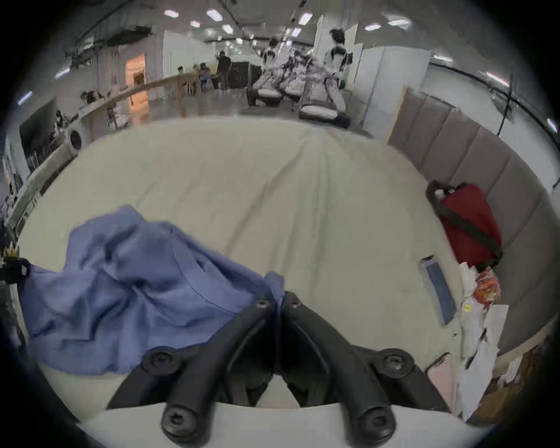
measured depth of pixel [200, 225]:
24.0 centimetres.
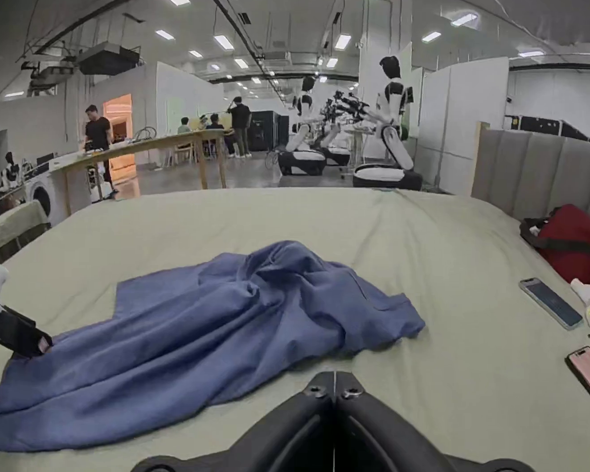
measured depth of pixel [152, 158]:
627.1 centimetres.
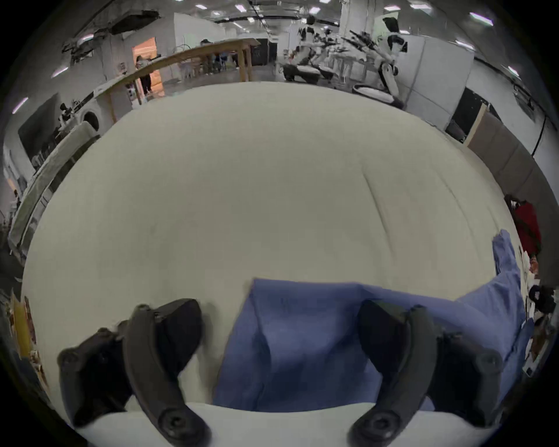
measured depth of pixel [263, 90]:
42.5 centimetres.
